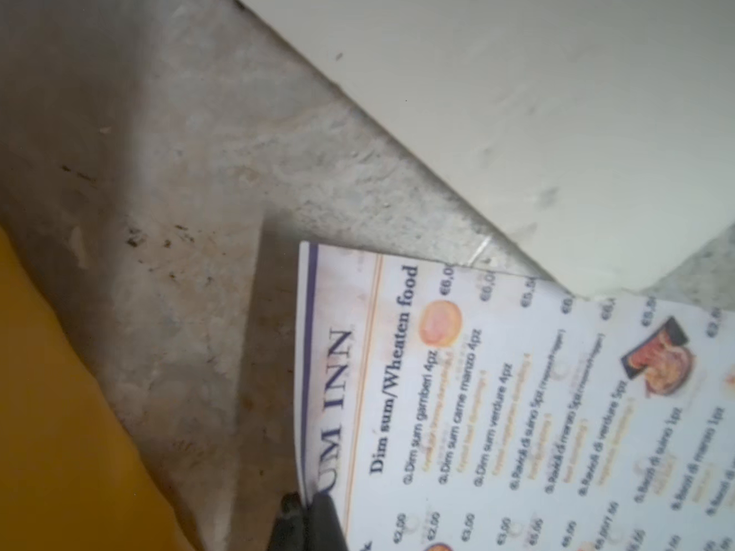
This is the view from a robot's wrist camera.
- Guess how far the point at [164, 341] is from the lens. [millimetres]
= 100
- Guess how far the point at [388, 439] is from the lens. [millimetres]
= 109
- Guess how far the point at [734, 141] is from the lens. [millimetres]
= 108
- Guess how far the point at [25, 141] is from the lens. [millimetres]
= 83
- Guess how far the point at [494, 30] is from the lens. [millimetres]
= 94
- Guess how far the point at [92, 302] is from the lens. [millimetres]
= 94
